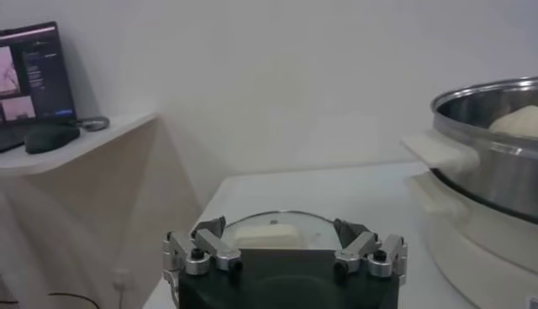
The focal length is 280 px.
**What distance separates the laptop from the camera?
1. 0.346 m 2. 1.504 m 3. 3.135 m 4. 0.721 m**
4

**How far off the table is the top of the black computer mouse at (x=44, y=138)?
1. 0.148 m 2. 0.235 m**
2

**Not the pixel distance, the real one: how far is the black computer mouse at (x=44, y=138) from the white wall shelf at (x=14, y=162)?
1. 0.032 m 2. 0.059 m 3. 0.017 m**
2

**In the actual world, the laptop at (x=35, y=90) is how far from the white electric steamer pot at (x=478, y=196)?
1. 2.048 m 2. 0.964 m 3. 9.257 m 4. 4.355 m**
2

